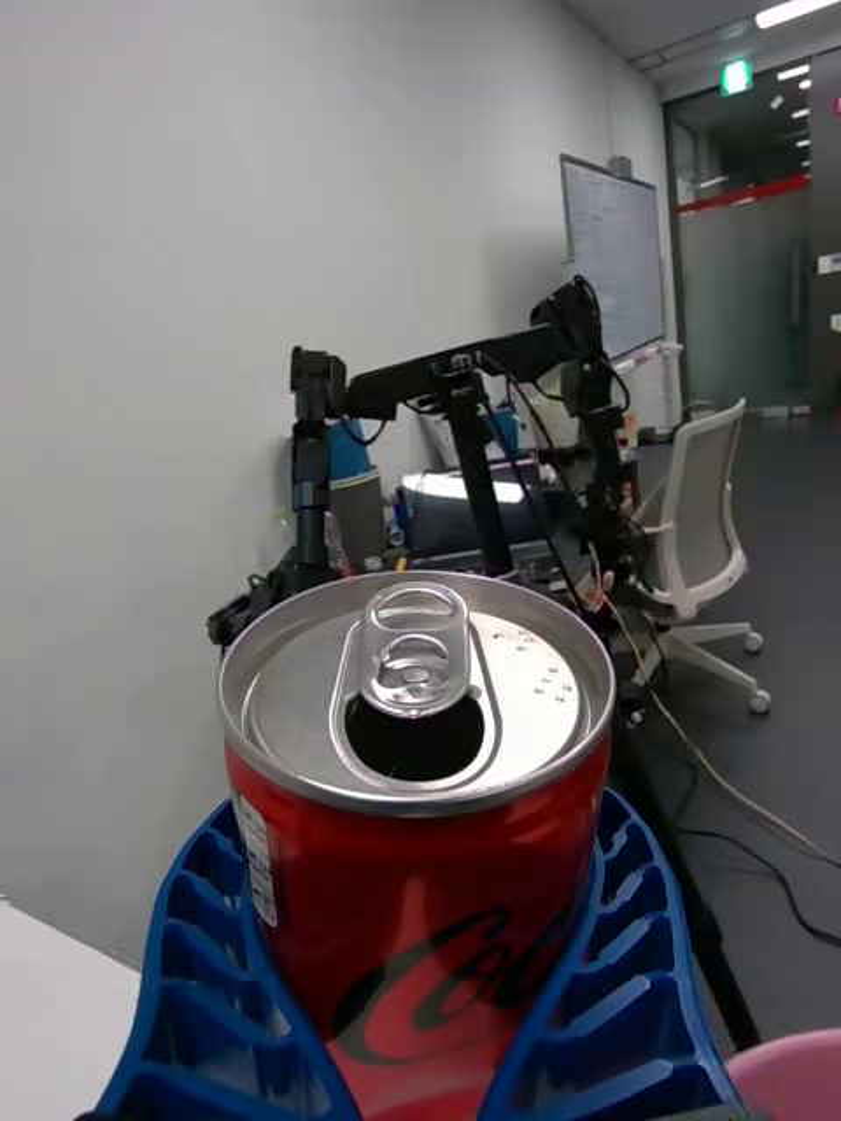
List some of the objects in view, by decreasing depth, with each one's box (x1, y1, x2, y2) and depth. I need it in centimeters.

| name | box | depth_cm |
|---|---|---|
| green exit sign | [720, 60, 753, 96] | 550.5 |
| whiteboard | [561, 156, 664, 359] | 337.6 |
| white office chair | [638, 399, 771, 713] | 216.0 |
| black monitor | [401, 457, 548, 560] | 182.9 |

